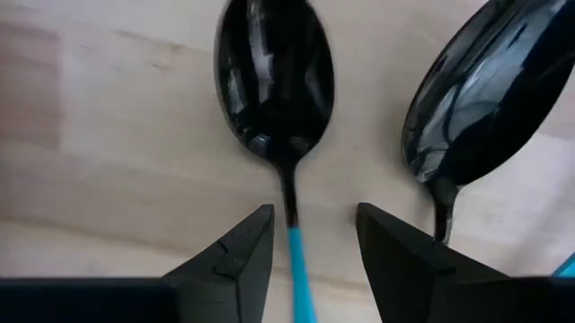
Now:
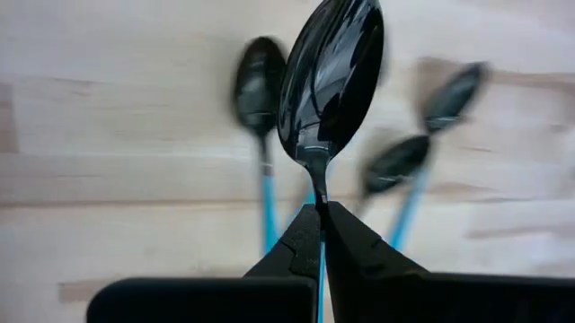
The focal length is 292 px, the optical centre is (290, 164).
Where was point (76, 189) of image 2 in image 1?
[129, 218]
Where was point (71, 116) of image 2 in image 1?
[139, 102]
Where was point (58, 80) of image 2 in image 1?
[129, 37]
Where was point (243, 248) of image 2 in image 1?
out of view
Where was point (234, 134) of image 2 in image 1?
[399, 178]
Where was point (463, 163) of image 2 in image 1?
out of view
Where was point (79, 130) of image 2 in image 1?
[147, 128]
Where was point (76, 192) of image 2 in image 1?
[129, 222]
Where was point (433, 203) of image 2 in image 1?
out of view
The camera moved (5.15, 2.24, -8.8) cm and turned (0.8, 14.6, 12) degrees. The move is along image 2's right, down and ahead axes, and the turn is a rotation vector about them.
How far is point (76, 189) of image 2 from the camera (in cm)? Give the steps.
In image 1: (129, 218)
Lens distortion: small
Corrected for the turn = (129, 218) rotated by (-0.8, -14.6, -12) degrees = (33, 281)
Parallax in y = 281 - 189 = 92 px
Pixels from centre = 281 - 164 = 117 px
Depth = (focal length · move down - pixels from centre · move ahead) / parallax = (292 · 2.24 - 117 · (-8.8)) / 92 = (654.08 - (-1029.6)) / 92 = 1683.68 / 92 = 18.3 cm
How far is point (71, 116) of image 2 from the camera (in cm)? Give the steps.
In image 1: (139, 102)
Lens distortion: small
Corrected for the turn = (139, 102) rotated by (-0.8, -14.6, -12) degrees = (16, 142)
Parallax in x = 16 - 71 = -55 px
Pixels from centre = 16 - 290 = -274 px
Depth = (focal length · move right - pixels from centre · move ahead) / parallax = (292 · 5.15 - (-274) · (-8.8)) / (-55) = (1503.8 - 2411.2) / (-55) = -907.4 / (-55) = 16.5 cm
